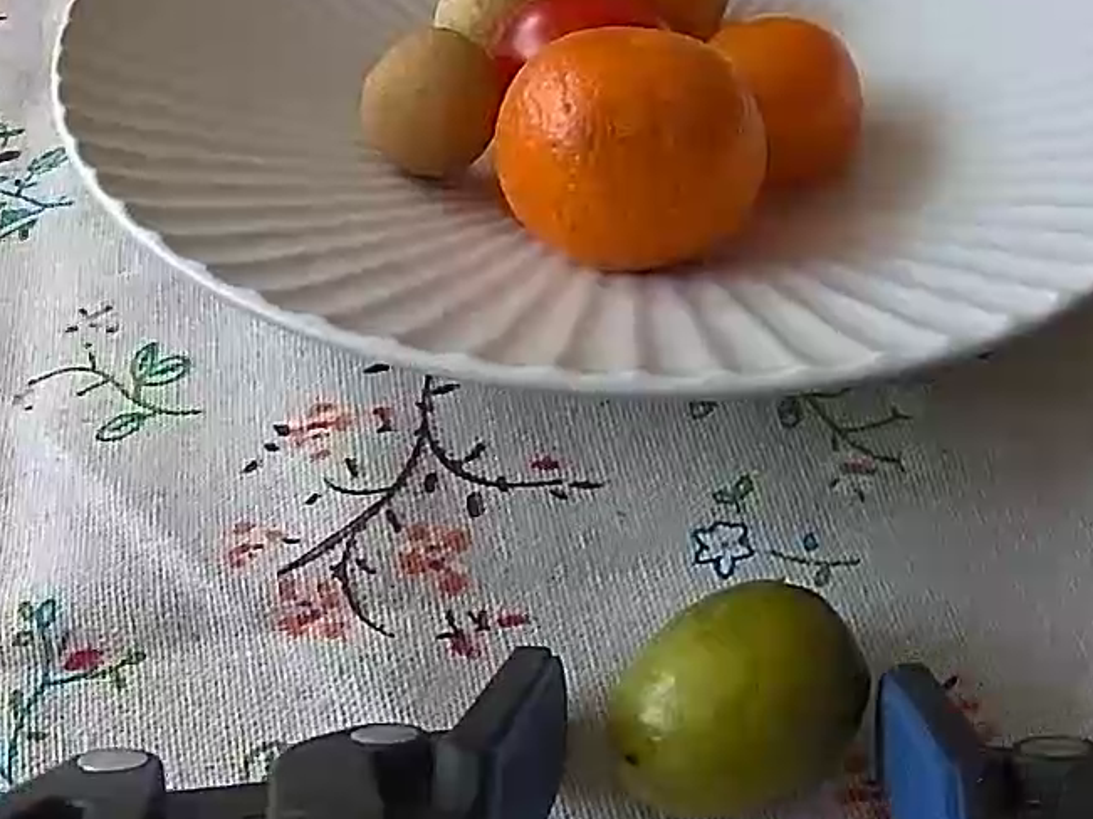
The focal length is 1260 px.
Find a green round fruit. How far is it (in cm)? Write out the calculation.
Pixel: (734, 707)
Endpoints: (619, 762), (855, 644)
Apparent size = √((855 − 619)² + (762 − 644)²) = 264 px
Real size ≈ 3.2 cm
Depth = focal length × real size ÷ apparent size = 1260 × 3.2 ÷ 264 = 15.3 cm
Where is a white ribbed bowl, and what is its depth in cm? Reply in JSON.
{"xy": [1023, 71], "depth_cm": 23.4}
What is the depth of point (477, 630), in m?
0.170
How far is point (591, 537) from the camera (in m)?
0.182
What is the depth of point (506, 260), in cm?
19.5
